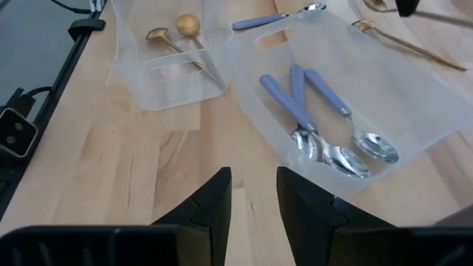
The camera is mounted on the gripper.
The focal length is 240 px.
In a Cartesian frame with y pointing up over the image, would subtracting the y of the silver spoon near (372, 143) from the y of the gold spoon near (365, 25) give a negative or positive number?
positive
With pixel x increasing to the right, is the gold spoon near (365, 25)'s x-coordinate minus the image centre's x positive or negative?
positive
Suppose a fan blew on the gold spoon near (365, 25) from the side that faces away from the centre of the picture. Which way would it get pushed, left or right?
left
